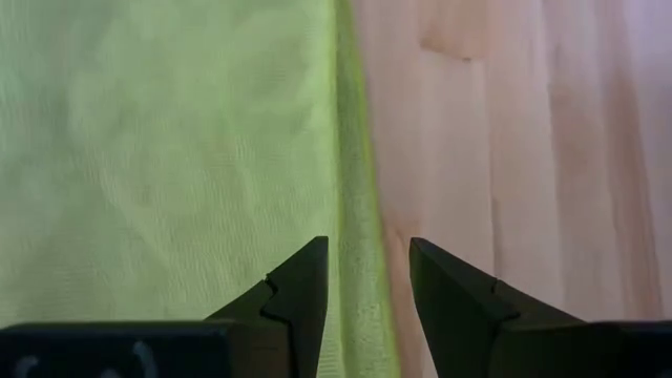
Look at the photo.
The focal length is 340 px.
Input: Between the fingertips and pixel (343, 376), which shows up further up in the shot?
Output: the fingertips
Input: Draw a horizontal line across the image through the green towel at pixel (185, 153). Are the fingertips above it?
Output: nope
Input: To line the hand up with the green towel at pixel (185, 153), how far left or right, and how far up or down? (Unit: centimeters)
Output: left: 7.5, then up: 2.2
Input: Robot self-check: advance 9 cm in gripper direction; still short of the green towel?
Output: nope
